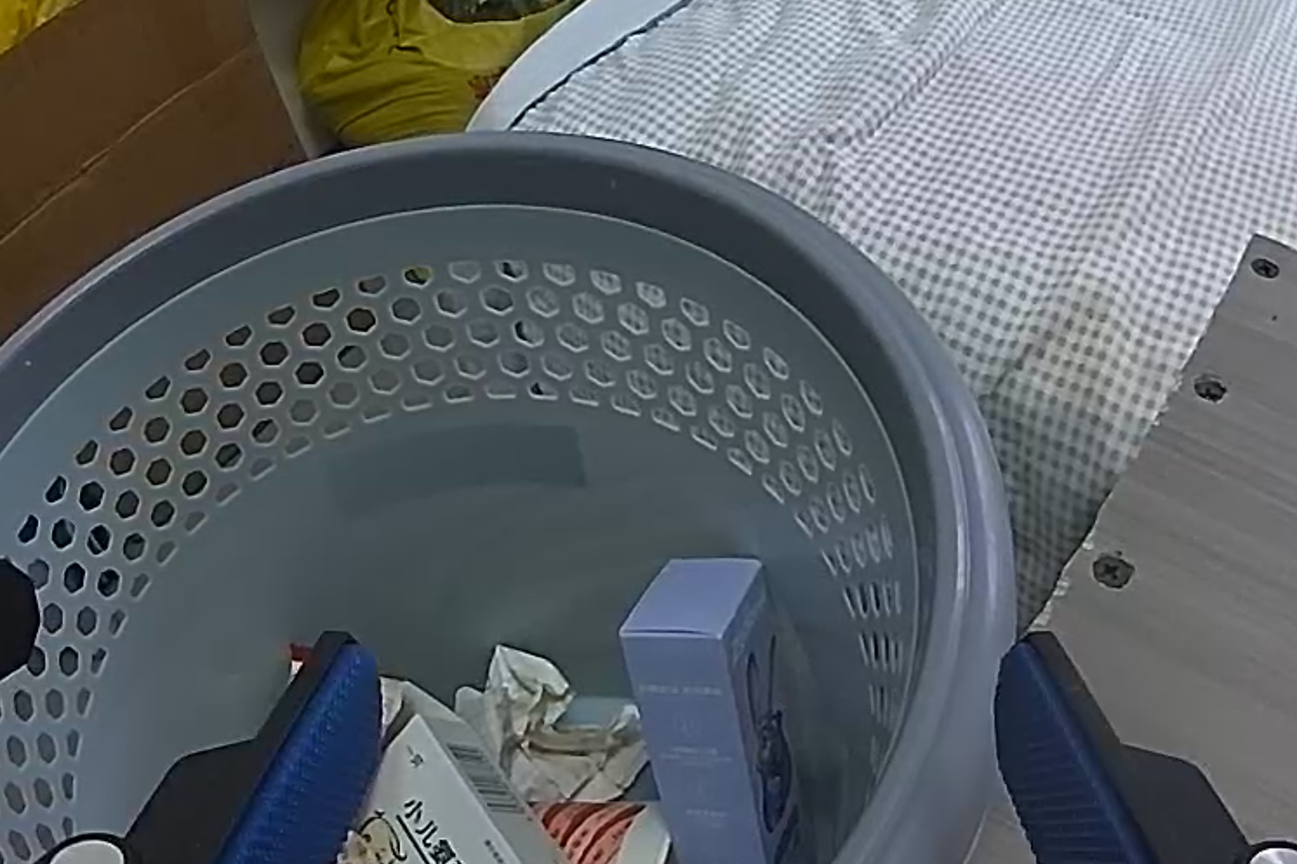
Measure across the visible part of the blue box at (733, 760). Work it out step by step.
Physical size ≈ 4.3 cm
Edge pixels: (656, 778), (792, 748)
Apparent size = √((792 − 656)² + (778 − 748)²) = 139 px
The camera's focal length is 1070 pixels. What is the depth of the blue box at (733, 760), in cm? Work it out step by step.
Depth = focal length × physical size / apparent size = 1070 × 4.3 / 139 = 33.1 cm
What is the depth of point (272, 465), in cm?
32.8
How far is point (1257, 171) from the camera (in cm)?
41.2
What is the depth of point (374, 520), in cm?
36.1
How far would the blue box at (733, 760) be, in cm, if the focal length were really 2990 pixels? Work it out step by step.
Depth = focal length × physical size / apparent size = 2990 × 4.3 / 139 = 92.5 cm
